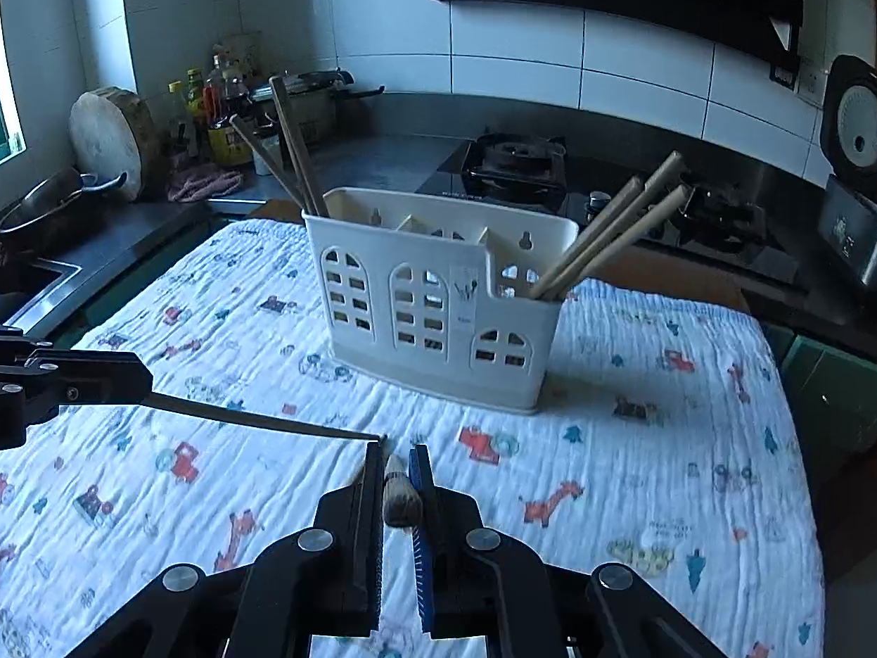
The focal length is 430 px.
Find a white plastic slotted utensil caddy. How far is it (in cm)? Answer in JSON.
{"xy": [425, 281], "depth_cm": 28.8}
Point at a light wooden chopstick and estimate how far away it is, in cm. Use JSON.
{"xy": [292, 131], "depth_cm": 25.8}
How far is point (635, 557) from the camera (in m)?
0.23
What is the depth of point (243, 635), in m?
0.05
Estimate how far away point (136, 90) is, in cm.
78.9
